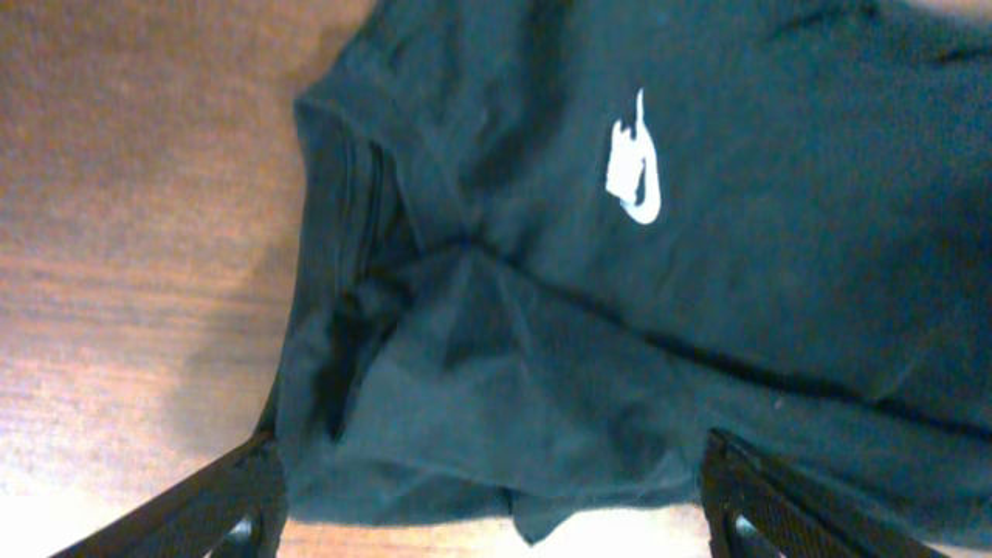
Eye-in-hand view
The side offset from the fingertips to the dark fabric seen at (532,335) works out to 0.5in right.
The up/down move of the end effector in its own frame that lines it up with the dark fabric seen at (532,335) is 1.0in down.
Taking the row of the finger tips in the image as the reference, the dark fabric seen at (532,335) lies above it.
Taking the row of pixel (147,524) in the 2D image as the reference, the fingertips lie above it.
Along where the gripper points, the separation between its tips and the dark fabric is 3.4in.
